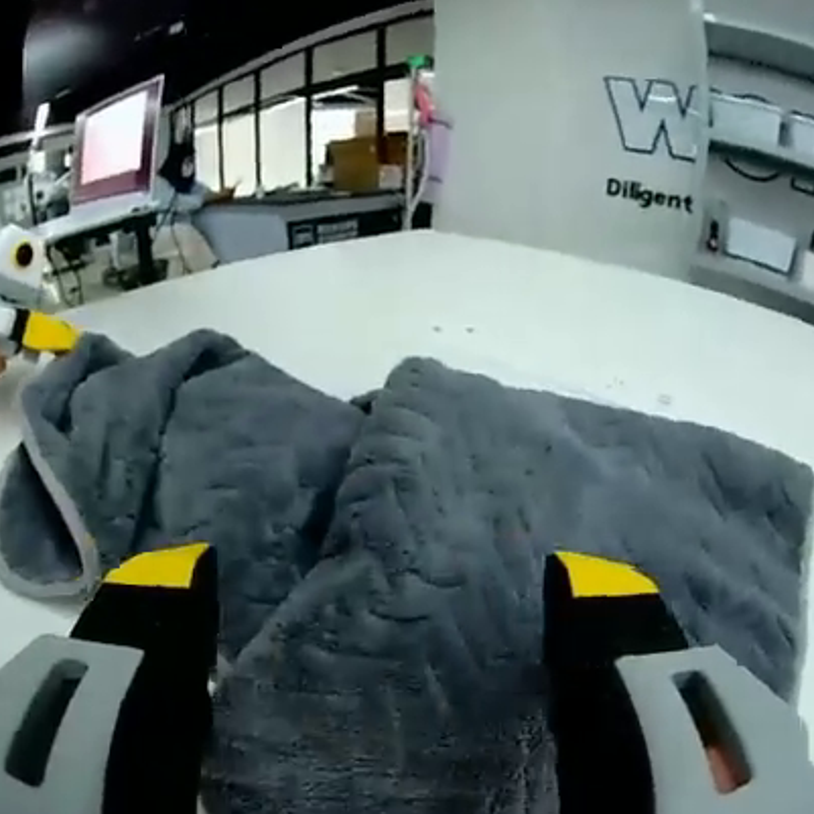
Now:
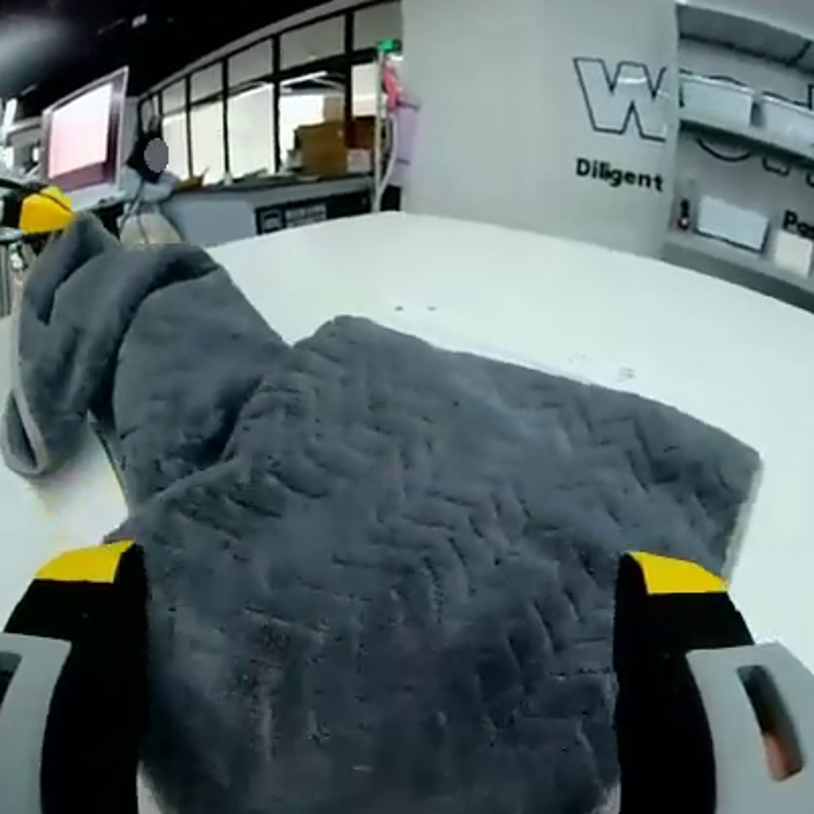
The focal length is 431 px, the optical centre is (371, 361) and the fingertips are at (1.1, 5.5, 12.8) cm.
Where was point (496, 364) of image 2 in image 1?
[565, 400]
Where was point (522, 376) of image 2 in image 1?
[593, 412]
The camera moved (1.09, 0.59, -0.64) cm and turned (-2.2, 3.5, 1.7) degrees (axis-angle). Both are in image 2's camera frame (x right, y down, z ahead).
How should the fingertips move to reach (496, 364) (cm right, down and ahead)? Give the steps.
In image 1: (565, 400)
Lens distortion: too large to triangulate
Depth ≈ 24.8 cm
Right of the camera ≈ 7.4 cm
Down from the camera ≈ 0.2 cm
From the fingertips = (right, down, depth) − fingertips = (7.4, 0.2, 24.8) − (1.1, 5.5, 12.8) = (6.3, -5.3, 12.0) cm
Between the fingers? no
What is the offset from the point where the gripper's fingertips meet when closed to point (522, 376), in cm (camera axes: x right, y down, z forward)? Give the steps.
In image 1: (593, 412)
Lens distortion: too large to triangulate
Depth ≈ 24.2 cm
Right of the camera ≈ 8.9 cm
Down from the camera ≈ 0.9 cm
From the fingertips = (right, down, depth) − fingertips = (8.9, 0.9, 24.2) − (1.1, 5.5, 12.8) = (7.8, -4.6, 11.4) cm
Between the fingers? no
